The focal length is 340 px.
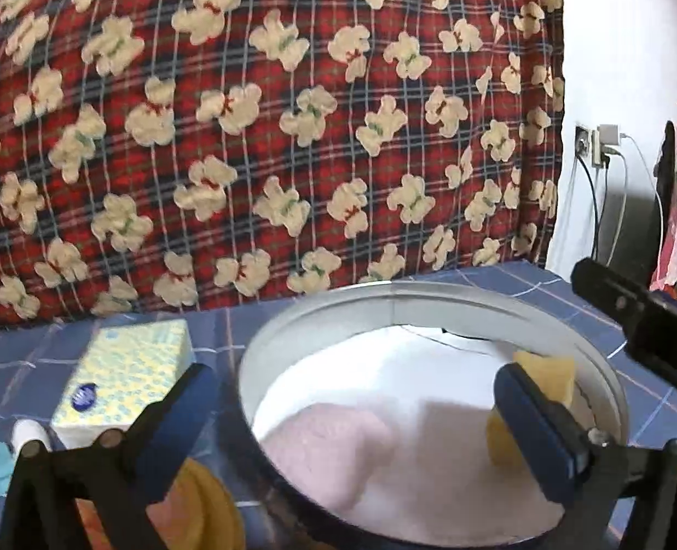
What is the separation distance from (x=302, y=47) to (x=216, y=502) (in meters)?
0.426

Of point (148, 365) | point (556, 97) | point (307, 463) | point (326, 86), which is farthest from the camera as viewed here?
point (556, 97)

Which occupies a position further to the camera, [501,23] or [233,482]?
[501,23]

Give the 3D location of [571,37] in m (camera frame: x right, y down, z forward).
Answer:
(0.523, -0.545, 0.477)

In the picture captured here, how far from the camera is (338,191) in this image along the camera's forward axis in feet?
1.393

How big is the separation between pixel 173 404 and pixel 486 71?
0.547 metres

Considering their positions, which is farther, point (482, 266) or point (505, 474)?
point (482, 266)

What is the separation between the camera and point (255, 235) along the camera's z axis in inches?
15.90

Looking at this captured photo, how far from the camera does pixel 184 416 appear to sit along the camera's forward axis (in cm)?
8.5

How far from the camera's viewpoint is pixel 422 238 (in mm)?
491

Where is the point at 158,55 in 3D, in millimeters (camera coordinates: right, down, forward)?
(-196, -232, 263)

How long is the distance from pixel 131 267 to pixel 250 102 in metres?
0.239

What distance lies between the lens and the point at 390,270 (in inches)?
19.57

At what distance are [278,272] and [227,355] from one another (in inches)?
5.93

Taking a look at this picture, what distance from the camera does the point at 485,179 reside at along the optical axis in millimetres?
499

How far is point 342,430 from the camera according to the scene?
17.7 cm

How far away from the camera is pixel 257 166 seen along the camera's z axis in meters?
0.367

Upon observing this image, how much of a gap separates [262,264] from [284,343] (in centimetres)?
16.9

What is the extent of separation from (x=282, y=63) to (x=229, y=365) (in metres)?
0.333

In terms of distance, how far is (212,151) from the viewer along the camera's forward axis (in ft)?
1.108

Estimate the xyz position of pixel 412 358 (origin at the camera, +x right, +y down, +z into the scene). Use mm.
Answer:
(69, 79, 302)

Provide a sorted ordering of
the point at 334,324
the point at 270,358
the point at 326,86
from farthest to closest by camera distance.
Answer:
the point at 326,86 → the point at 334,324 → the point at 270,358

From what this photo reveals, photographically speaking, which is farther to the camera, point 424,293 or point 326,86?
point 326,86
